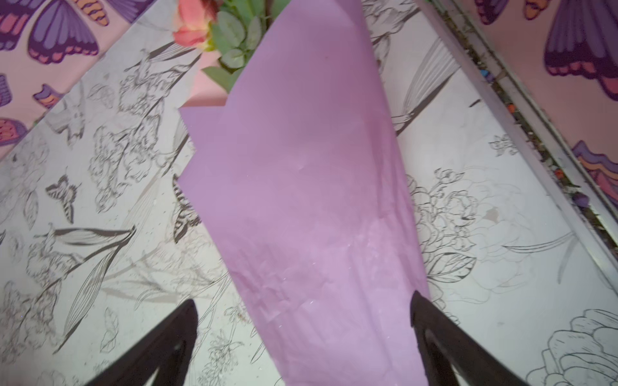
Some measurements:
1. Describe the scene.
A sheet of thin purple material lies on a white surface printed with line drawings of flowers and butterflies. Pink and green flower-like items are at the top, and pink areas with purple butterflies fill the upper corners. Two dark gripper fingers reach in from the bottom edge.
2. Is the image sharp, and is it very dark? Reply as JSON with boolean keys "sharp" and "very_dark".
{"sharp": false, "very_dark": false}
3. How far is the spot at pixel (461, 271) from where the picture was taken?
21.0 cm.
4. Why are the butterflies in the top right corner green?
They aren't green; the butterflies in the top right corner are purple.
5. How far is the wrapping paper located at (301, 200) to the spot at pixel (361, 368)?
16.1 cm.
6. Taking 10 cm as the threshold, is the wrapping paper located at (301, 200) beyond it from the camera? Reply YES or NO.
YES.
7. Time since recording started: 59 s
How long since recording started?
59 seconds
